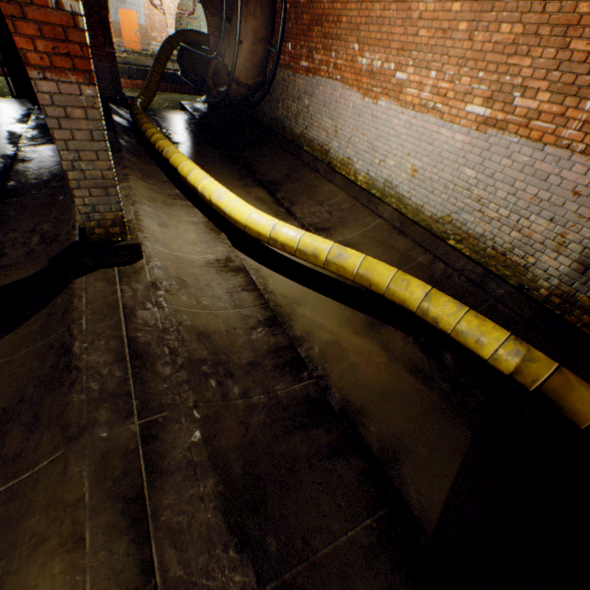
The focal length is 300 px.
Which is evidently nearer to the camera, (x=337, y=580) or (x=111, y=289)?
(x=337, y=580)

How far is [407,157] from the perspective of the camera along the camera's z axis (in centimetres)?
523

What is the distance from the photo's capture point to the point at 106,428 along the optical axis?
2162 millimetres

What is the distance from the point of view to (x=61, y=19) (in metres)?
2.28

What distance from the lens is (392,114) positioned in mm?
5328

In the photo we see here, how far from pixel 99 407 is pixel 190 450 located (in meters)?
0.80

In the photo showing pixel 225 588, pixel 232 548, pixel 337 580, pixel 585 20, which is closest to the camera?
pixel 225 588

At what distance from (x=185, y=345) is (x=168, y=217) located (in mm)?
3075

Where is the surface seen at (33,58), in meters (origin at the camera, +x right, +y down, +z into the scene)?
(-2.08, -1.88, 2.35)

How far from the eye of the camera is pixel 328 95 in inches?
265

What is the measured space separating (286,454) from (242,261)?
314cm

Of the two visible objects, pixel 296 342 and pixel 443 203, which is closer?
pixel 296 342

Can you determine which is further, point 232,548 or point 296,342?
point 296,342

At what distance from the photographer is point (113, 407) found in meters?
2.29

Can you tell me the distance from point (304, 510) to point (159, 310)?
2.28 m

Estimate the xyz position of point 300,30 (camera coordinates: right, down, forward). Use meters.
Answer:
(0.14, -6.27, 7.00)

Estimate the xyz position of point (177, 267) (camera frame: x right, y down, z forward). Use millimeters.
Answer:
(-1581, -366, 3967)

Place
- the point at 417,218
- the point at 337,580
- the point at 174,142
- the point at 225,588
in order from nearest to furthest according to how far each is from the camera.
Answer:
the point at 225,588 < the point at 337,580 < the point at 417,218 < the point at 174,142

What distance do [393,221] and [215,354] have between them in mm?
4304

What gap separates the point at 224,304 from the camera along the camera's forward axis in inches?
148

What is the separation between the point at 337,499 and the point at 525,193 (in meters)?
4.20

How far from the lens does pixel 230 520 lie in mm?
1871

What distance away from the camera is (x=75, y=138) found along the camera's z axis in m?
2.79
